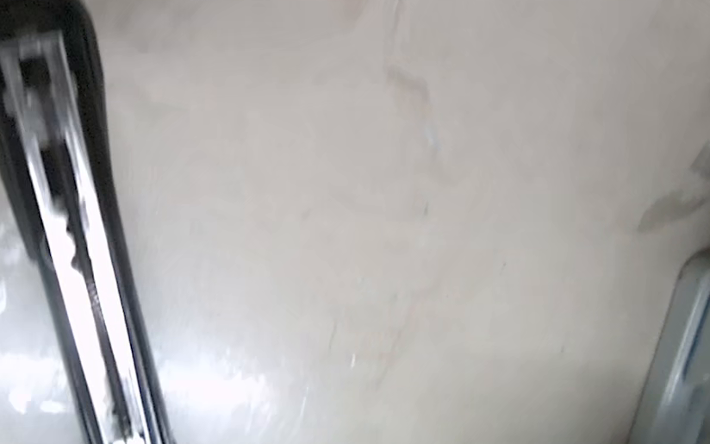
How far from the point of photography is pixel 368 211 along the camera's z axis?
19.7cm

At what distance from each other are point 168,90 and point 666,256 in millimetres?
218

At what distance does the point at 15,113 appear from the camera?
11.3cm

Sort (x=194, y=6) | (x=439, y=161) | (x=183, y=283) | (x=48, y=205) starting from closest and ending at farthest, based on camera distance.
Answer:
(x=48, y=205), (x=194, y=6), (x=183, y=283), (x=439, y=161)

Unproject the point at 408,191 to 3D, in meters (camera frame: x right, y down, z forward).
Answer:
(0.014, -0.009, 0.203)

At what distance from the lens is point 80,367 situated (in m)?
0.144

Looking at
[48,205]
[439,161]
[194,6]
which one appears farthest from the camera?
[439,161]

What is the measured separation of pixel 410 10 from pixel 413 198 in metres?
0.055

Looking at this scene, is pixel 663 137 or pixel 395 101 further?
pixel 663 137

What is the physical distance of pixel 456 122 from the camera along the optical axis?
0.204 meters

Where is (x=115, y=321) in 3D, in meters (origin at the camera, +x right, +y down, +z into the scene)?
(-0.063, 0.025, 0.145)

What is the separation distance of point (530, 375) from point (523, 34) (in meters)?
0.129

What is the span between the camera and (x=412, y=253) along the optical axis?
0.697 feet

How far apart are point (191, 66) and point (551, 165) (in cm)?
13.6

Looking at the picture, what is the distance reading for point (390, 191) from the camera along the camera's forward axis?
19.9 centimetres

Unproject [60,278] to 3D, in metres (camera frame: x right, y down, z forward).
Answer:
(-0.074, 0.014, 0.133)

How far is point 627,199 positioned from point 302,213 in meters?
0.135

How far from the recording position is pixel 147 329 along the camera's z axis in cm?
16.7

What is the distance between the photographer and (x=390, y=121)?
19.0 centimetres

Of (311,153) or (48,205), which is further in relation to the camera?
(311,153)

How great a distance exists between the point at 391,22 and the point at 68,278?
114mm

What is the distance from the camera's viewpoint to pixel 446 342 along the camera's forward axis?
23.6 centimetres

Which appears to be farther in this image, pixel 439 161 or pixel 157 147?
pixel 439 161
